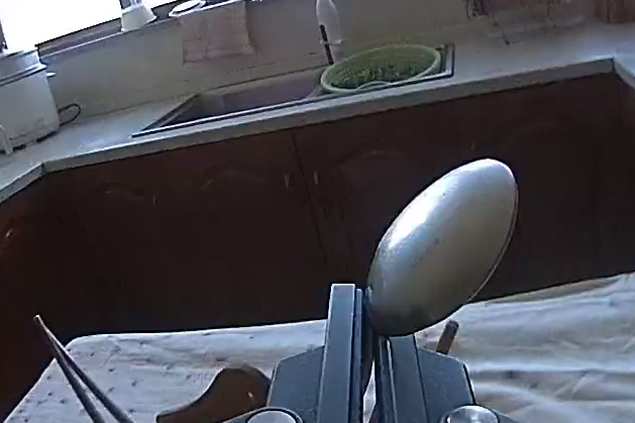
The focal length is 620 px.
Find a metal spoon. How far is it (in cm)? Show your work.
Position in the image: (438, 251)
Edge pixels: (376, 331), (507, 167)
Apparent span = √((507 - 376)² + (331 - 167)²) = 210 px
Real span ≈ 3.7 cm
Depth = focal length × real span / apparent span = 620 × 3.7 / 210 = 10.9 cm
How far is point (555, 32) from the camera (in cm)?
157.8
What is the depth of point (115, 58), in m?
2.007
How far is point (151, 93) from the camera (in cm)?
200.5
